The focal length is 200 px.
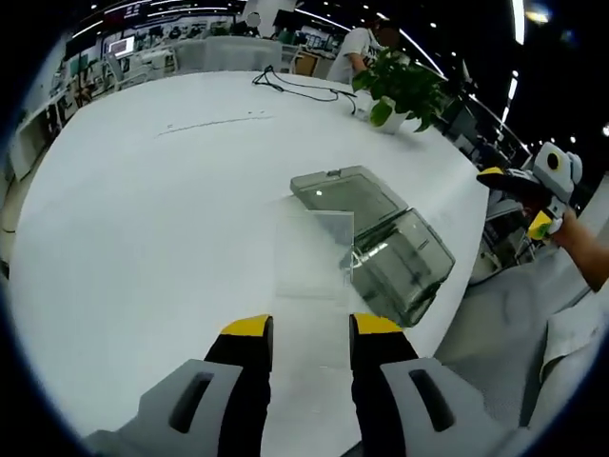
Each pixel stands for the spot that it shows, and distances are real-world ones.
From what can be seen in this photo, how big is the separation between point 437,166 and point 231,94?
784 mm

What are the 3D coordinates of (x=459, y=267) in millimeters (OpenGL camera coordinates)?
(311, -81, -325)

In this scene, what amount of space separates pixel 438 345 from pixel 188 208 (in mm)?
391

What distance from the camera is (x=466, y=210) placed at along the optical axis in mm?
514

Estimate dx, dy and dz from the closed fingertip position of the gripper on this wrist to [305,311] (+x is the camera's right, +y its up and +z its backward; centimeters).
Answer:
(-0.5, 0.3, -1.0)

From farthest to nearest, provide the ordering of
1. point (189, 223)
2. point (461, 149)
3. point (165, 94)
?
point (461, 149) > point (165, 94) > point (189, 223)

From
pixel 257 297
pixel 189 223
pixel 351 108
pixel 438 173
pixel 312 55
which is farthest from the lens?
pixel 312 55

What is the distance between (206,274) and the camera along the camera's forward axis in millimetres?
185

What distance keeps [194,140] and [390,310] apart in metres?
0.408

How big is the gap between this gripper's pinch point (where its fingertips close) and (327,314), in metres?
0.012

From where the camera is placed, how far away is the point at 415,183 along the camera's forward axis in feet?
1.512

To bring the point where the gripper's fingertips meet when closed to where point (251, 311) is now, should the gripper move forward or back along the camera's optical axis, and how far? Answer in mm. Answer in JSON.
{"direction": "forward", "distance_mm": 64}

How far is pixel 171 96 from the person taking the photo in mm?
410

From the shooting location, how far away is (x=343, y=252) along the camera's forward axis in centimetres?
13.5

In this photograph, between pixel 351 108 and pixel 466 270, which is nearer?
pixel 466 270

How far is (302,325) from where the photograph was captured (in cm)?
12.1

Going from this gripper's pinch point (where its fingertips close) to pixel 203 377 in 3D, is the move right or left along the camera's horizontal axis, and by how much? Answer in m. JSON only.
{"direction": "left", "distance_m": 0.041}

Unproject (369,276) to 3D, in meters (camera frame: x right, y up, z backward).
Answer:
(0.064, -0.051, -0.200)

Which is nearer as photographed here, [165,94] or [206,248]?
[206,248]

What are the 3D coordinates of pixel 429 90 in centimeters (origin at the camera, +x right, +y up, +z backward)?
(39.2, 44.4, -44.9)

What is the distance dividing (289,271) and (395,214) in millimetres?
210

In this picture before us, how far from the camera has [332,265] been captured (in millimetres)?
133

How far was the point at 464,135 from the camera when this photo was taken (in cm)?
352.1

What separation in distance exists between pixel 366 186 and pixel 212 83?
679 millimetres

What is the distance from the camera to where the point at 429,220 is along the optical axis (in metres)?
0.380

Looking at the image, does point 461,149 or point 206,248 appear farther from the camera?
point 461,149

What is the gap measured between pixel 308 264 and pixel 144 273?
7.05 inches
